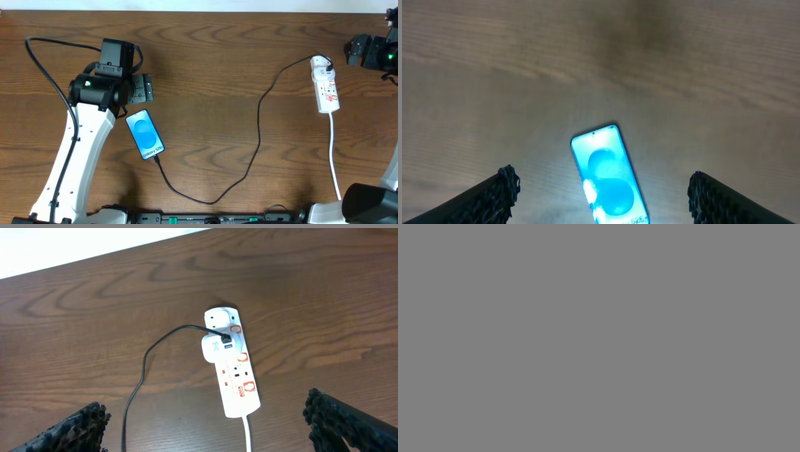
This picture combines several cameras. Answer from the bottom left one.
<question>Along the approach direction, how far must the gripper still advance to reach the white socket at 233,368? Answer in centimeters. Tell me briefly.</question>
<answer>The approach depth from the fingertips to the white socket at 233,368 is about 24.6 cm.</answer>
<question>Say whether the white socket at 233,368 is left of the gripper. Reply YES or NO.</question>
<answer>NO</answer>
